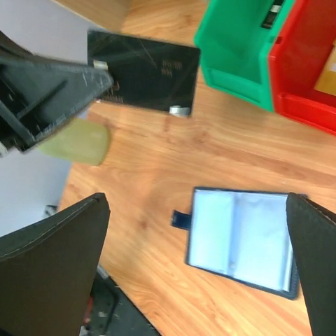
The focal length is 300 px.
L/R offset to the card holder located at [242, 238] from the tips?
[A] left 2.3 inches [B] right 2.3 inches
[B]
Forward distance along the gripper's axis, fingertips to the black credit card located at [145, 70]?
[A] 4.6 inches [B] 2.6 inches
[A]
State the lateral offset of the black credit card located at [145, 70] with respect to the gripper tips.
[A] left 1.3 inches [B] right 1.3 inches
[A]
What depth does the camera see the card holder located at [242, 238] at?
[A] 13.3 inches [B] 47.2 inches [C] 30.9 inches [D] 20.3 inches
[A]
